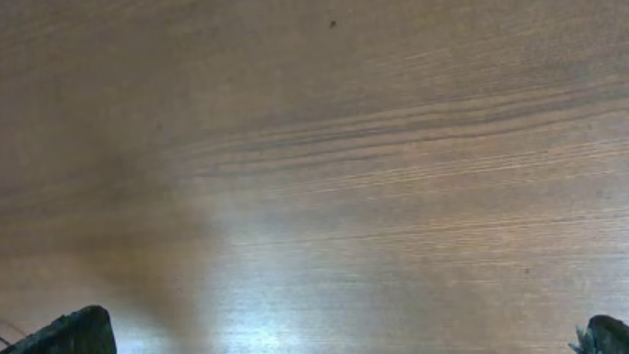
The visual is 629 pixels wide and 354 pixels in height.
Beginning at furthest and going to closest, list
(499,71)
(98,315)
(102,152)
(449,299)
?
(102,152), (449,299), (499,71), (98,315)

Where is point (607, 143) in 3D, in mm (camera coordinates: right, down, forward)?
(205, -24, 324)

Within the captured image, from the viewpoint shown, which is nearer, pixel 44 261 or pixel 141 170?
pixel 141 170

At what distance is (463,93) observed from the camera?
0.357 meters

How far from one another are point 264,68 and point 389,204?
15.8cm

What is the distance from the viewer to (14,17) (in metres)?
0.534

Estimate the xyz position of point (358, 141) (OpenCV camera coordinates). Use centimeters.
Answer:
(3.7, -3.0, 40.3)

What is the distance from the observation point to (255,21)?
0.415 m

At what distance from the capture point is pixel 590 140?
1.075ft

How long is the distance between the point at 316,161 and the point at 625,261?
251 mm

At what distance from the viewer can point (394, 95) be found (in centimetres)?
38.0

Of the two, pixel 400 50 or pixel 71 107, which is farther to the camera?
pixel 71 107

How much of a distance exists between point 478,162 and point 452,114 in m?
0.042

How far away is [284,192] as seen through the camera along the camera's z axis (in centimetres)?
44.5

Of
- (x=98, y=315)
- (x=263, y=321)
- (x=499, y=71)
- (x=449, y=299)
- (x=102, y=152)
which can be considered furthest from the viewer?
(x=102, y=152)

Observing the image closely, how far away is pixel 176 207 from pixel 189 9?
0.634 feet

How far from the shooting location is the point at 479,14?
13.33 inches

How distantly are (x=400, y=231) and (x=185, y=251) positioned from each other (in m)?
0.231

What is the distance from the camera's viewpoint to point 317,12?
390 millimetres

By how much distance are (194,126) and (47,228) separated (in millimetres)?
258

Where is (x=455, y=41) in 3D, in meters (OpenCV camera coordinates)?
(0.105, -0.101, 0.350)

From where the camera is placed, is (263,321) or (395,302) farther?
(263,321)

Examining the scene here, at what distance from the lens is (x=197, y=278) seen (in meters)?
0.515
